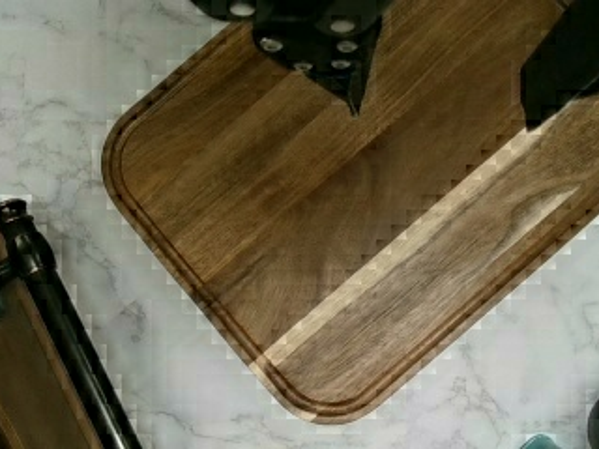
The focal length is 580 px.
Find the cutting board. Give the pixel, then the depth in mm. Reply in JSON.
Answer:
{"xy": [377, 225], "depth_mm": 459}

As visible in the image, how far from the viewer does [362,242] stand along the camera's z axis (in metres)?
0.459

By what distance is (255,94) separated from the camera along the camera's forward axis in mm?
475

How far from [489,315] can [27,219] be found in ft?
1.167

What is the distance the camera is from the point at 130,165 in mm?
481

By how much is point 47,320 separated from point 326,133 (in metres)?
0.246

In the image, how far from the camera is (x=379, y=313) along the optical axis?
45.4 centimetres

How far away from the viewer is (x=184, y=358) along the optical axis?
1.573ft

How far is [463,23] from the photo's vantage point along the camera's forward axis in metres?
0.466

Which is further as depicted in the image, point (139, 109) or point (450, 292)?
point (139, 109)

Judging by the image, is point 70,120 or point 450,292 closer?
point 450,292

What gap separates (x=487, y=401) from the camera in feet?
1.488

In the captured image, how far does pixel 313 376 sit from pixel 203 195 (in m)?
0.170

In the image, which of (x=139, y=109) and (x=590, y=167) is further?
(x=139, y=109)

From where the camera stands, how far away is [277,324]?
18.09 inches

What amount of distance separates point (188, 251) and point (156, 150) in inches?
3.43

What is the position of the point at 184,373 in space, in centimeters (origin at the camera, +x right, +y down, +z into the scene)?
(-9.3, 12.1, 47.8)

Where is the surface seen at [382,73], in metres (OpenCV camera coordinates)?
(0.068, -0.123, 0.468)
